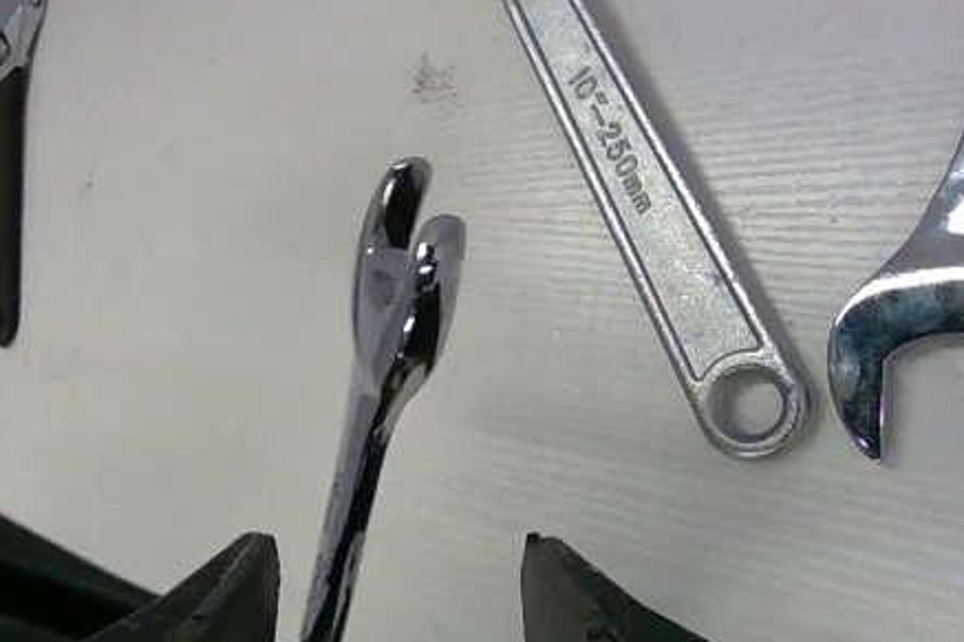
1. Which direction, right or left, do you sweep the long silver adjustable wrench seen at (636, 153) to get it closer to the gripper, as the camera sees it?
left
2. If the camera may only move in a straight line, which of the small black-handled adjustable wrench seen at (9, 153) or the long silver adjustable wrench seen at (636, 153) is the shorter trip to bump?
the long silver adjustable wrench
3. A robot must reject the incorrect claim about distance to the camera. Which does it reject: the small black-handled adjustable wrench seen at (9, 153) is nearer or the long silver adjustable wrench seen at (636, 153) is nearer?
the small black-handled adjustable wrench is nearer
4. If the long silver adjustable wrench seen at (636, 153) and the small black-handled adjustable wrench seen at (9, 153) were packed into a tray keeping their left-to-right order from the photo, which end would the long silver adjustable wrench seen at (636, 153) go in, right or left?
right
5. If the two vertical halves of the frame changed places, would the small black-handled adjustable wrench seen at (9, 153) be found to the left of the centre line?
no
